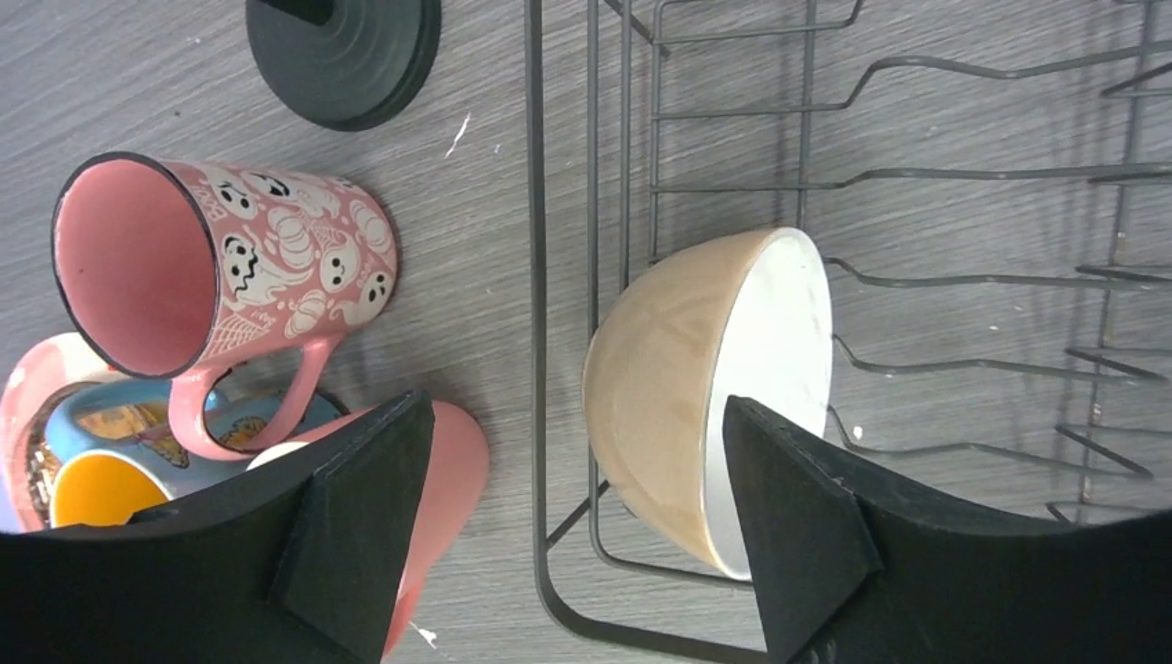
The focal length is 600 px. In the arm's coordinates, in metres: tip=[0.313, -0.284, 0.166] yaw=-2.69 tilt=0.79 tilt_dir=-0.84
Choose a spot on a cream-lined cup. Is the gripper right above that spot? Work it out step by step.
Cream-lined cup: at (713, 332)
Going straight down, the gripper lands at: (605, 380)
Error right in the picture: about 0.033 m
Error up in the picture: about 0.017 m
Picture right, in the arm's axes = (cos(yaw), sin(yaw)) = (cos(-2.69), sin(-2.69)) = (-0.900, -0.436)
Picture up, in the arm's axes = (-sin(yaw), cos(yaw)) = (0.436, -0.900)
Move = error right * picture right + error up * picture up = 0.033 * (-0.900, -0.436) + 0.017 * (0.436, -0.900) = (-0.022, -0.030) m
Target = tip + move = (0.313, -0.284) + (-0.022, -0.030) = (0.291, -0.314) m
Length of the move = sqrt((-0.022)^2 + (-0.030)^2) = 0.037 m
Lined up (within 0.02 m)? 0.037 >= 0.02, so no
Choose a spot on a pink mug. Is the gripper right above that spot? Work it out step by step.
Pink mug: at (225, 263)
Going straight down, the gripper lands at: (605, 380)
Error right in the picture: about -0.144 m
Error up in the picture: about 0.036 m
Picture right, in the arm's axes = (cos(yaw), sin(yaw)) = (cos(-2.69), sin(-2.69)) = (-0.900, -0.436)
Picture up, in the arm's axes = (-sin(yaw), cos(yaw)) = (0.436, -0.900)
Move = error right * picture right + error up * picture up = -0.144 * (-0.900, -0.436) + 0.036 * (0.436, -0.900) = (0.145, 0.030) m
Target = tip + move = (0.313, -0.284) + (0.145, 0.030) = (0.458, -0.254) m
Length of the move = sqrt(0.145^2 + 0.030^2) = 0.148 m
Lined up (within 0.02 m)? 0.148 >= 0.02, so no
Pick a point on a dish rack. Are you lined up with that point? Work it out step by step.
Dish rack: at (1092, 457)
Going straight down, the gripper lands at: (605, 380)
Error right in the picture: about 0.182 m
Error up in the picture: about -0.046 m
Picture right, in the arm's axes = (cos(yaw), sin(yaw)) = (cos(-2.69), sin(-2.69)) = (-0.900, -0.436)
Picture up, in the arm's axes = (-sin(yaw), cos(yaw)) = (0.436, -0.900)
Move = error right * picture right + error up * picture up = 0.182 * (-0.900, -0.436) + (-0.046) * (0.436, -0.900) = (-0.184, -0.038) m
Target = tip + move = (0.313, -0.284) + (-0.184, -0.038) = (0.129, -0.322) m
Length of the move = sqrt((-0.184)^2 + (-0.038)^2) = 0.188 m
Lined up (within 0.02 m)? 0.188 >= 0.02, so no
